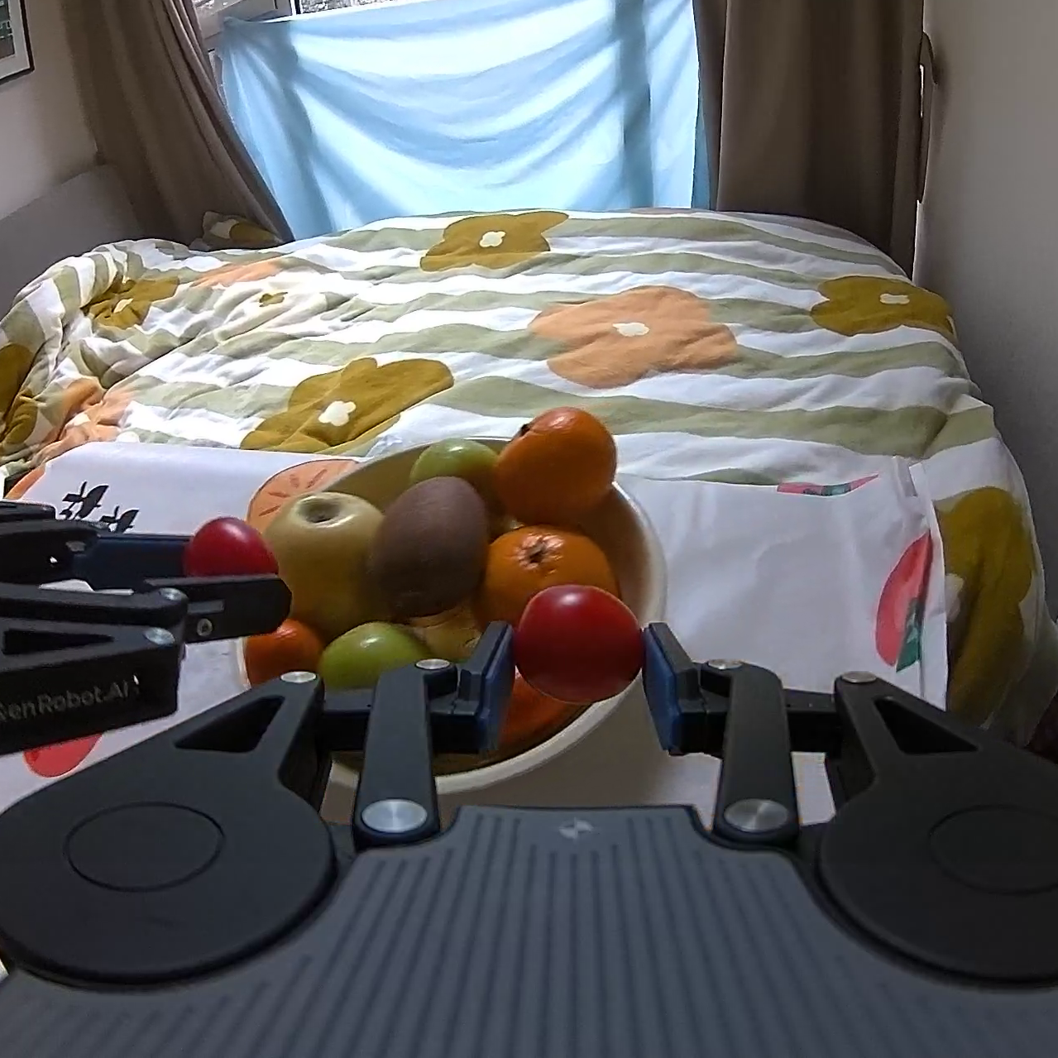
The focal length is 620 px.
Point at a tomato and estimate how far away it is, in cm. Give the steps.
Position in the image: (576, 638)
Edge pixels: (578, 586), (578, 703)
Size in pixels = 703 - 586 = 117 px
Actual size ≈ 2.7 cm
Depth = focal length * actual size / size in pixels = 620 * 2.7 / 117 = 14.3 cm
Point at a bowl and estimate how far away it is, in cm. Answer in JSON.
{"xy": [617, 525], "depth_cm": 28.1}
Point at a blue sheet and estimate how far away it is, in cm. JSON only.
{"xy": [507, 96], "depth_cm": 130.6}
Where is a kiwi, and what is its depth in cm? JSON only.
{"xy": [429, 548], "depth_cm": 23.2}
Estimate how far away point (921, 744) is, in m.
0.074
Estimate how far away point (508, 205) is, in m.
1.493
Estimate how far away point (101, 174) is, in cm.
120.9
